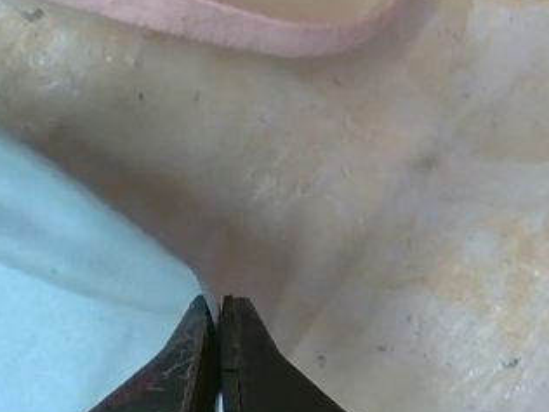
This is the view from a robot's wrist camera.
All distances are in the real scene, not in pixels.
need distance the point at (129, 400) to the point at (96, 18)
13.8 centimeters

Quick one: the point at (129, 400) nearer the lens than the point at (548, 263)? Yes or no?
yes

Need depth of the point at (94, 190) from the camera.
19.9 centimeters

